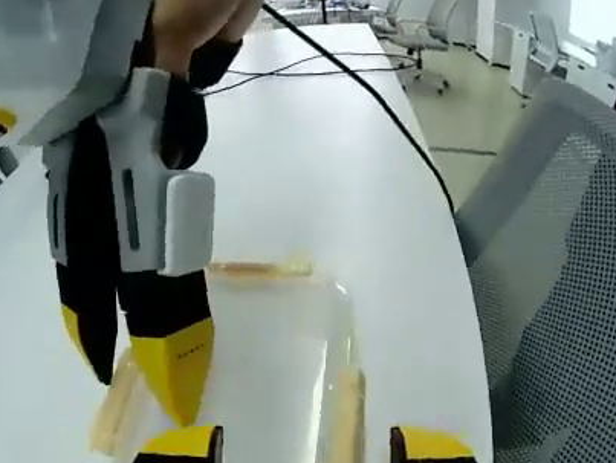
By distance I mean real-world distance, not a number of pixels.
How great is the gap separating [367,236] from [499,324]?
0.472 ft

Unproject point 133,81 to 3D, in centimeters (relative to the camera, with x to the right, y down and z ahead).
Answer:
(-5.2, -4.8, 8.1)

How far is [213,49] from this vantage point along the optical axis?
128mm

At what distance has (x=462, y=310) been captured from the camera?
0.722 ft

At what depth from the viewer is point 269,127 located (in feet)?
1.581

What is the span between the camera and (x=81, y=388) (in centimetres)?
19.8

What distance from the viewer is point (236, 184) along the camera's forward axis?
1.230ft

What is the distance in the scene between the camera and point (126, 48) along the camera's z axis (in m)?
0.076

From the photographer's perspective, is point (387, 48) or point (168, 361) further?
point (387, 48)

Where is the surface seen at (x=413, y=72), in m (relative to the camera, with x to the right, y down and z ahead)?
(1.115, -1.755, 3.070)

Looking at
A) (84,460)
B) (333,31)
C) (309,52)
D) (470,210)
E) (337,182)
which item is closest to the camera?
(84,460)

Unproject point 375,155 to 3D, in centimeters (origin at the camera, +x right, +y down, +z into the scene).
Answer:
(8.3, -9.7, 39.0)

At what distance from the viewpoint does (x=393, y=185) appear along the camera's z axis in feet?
1.116

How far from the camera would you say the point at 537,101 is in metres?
0.194

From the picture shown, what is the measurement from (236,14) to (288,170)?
0.867 ft

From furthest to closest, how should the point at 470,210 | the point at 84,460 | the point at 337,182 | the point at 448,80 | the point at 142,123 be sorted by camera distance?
the point at 448,80 → the point at 337,182 → the point at 470,210 → the point at 84,460 → the point at 142,123

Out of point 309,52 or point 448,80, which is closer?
point 309,52

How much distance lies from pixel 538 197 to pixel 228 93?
630 mm

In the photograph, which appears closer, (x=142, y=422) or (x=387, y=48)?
(x=142, y=422)

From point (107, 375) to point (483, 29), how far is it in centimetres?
493.6

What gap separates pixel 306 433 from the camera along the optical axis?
0.556ft

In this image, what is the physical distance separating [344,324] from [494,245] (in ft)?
0.538

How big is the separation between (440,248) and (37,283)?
1.531 ft
